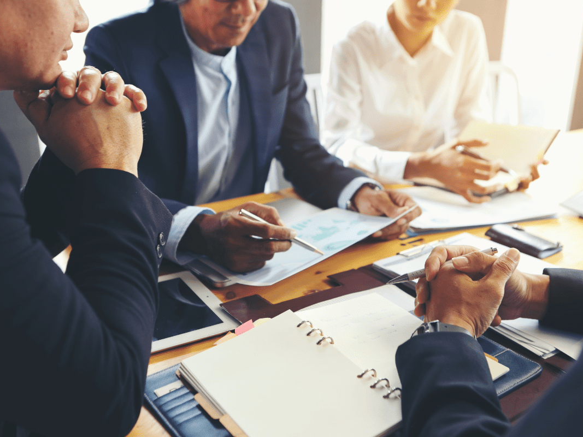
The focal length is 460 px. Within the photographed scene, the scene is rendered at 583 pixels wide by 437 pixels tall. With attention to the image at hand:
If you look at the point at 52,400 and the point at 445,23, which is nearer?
the point at 52,400

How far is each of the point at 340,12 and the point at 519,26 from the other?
1856 mm

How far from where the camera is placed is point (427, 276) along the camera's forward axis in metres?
0.73

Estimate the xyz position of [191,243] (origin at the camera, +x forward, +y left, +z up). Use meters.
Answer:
(1.01, 0.22, -0.06)

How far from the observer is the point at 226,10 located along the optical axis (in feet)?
4.09

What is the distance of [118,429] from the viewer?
1.64ft

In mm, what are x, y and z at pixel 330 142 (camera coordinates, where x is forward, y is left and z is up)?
(1929, -163, 317)

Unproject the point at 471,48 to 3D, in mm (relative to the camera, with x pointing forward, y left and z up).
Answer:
(2078, -818, 772)

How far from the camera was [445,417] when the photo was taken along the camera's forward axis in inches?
19.1

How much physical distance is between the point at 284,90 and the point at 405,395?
1.21 m

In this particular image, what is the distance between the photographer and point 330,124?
1.94m

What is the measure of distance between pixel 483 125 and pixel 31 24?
144cm

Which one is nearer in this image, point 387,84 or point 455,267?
point 455,267

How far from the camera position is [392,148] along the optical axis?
2.08 meters

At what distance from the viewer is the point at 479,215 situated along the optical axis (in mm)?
1269

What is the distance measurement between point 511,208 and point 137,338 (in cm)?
115

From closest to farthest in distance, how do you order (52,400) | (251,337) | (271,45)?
(52,400) → (251,337) → (271,45)

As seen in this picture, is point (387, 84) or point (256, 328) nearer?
point (256, 328)

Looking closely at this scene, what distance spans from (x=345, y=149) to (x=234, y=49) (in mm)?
592

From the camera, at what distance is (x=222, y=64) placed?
1470mm

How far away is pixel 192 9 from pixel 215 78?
23 centimetres

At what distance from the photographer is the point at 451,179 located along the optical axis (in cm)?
144

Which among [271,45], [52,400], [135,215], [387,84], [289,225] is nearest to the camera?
[52,400]
